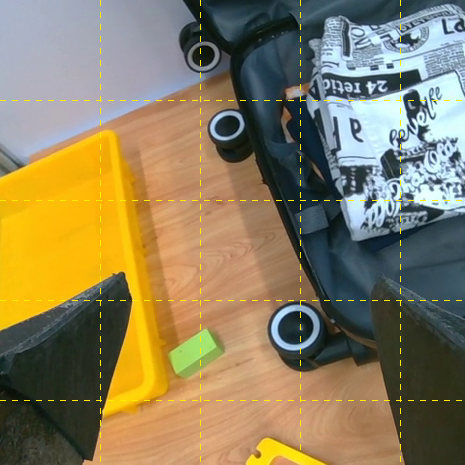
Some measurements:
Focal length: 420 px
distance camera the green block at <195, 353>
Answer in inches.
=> 16.7
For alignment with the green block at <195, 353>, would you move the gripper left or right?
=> left
